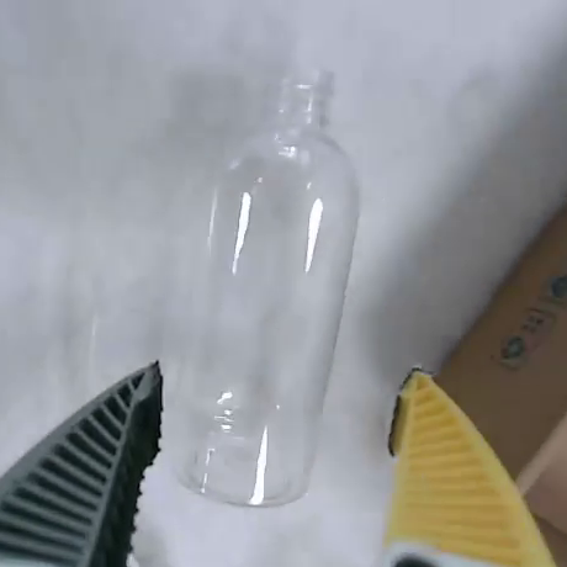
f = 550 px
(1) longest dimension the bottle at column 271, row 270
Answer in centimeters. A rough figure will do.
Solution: Approx. 14 centimeters.
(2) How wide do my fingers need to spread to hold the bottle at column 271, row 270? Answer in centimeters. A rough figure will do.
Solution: Approx. 5 centimeters.
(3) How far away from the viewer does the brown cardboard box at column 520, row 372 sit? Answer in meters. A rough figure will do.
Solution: Approx. 0.15 meters.
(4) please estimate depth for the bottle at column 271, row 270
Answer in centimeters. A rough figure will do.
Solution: Approx. 17 centimeters.
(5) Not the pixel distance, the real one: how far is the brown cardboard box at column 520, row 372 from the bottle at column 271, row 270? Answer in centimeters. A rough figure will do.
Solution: Approx. 7 centimeters.
